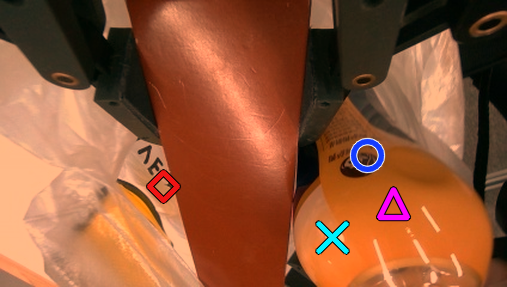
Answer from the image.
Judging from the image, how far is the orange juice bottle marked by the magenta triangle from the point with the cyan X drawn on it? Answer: Roughly 2.0 cm.
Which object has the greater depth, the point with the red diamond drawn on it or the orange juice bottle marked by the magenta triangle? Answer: The point with the red diamond drawn on it.
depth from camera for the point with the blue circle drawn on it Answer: Roughly 8.1 cm.
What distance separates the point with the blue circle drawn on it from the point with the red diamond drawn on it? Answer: Roughly 19.6 cm.
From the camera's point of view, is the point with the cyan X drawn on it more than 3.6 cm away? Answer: Yes.
